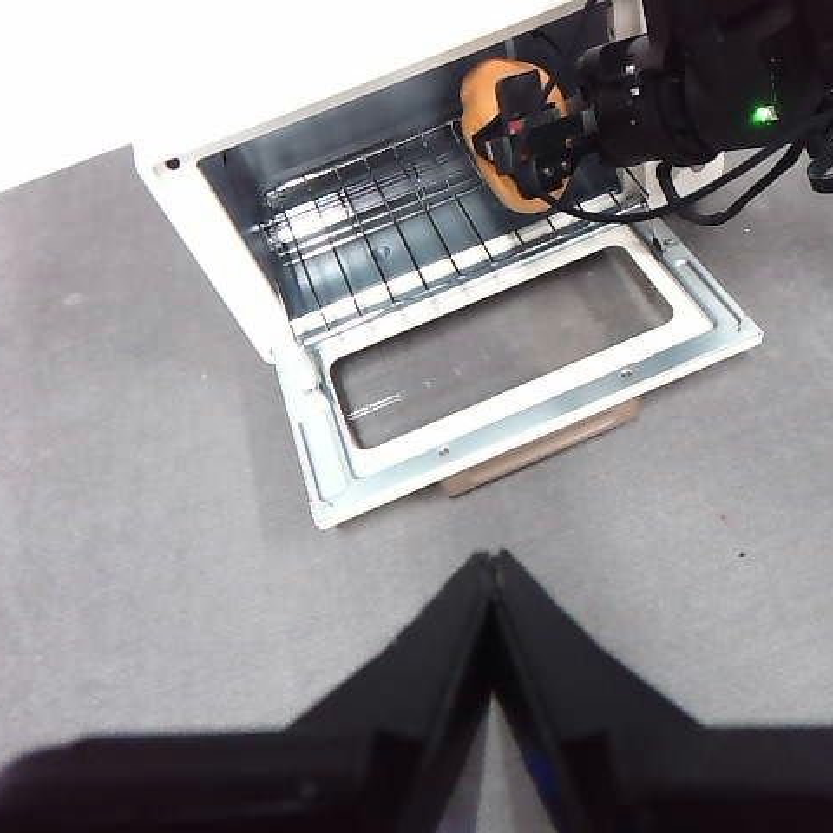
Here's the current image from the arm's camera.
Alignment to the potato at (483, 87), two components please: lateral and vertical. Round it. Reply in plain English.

Lining up the fingers on the potato at (483, 87) means moving them 1 cm to the left and 9 cm up.

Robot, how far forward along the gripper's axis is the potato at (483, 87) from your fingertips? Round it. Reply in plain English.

Along where the gripper points, the separation between its tips and the potato at (483, 87) is 43 cm.

